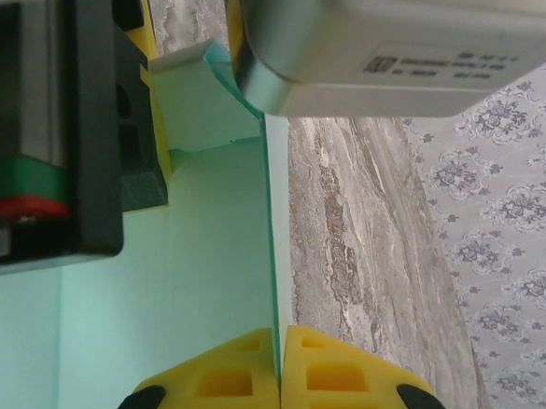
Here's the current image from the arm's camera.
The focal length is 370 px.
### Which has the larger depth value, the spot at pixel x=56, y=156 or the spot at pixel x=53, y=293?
The spot at pixel x=53, y=293

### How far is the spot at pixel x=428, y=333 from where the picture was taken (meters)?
0.415 m

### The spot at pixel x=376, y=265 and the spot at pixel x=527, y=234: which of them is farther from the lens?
The spot at pixel x=527, y=234

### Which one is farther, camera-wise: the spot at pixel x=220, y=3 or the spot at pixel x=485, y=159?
The spot at pixel x=485, y=159

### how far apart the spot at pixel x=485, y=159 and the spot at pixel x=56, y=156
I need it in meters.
0.491 m

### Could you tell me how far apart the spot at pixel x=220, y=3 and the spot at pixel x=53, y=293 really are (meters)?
0.206 m

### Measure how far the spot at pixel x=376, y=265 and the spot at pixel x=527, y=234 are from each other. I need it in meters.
0.239 m

